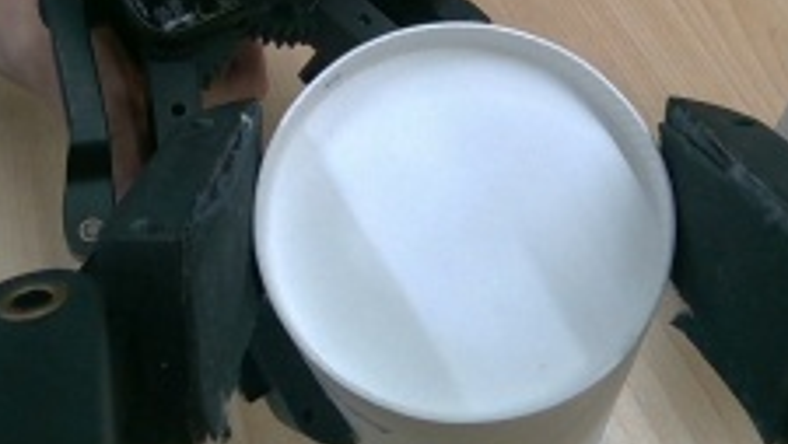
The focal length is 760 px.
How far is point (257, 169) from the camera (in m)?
0.095
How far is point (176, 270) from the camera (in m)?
0.068
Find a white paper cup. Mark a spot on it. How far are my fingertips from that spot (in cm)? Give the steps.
Where the fingertips would meet: at (453, 169), depth: about 11.2 cm
White paper cup: at (464, 204), depth: about 9.1 cm
Ahead = object depth - fingertip depth = 9.1 - 11.2 = -2.1 cm
Right of the fingertips: about -0.1 cm
Down from the fingertips: about 0.3 cm
Straight-line distance = sqrt(ahead^2 + right^2 + down^2) = sqrt((-2.1)^2 + (-0.1)^2 + 0.3^2) = 2.1 cm
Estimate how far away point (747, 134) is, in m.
0.090
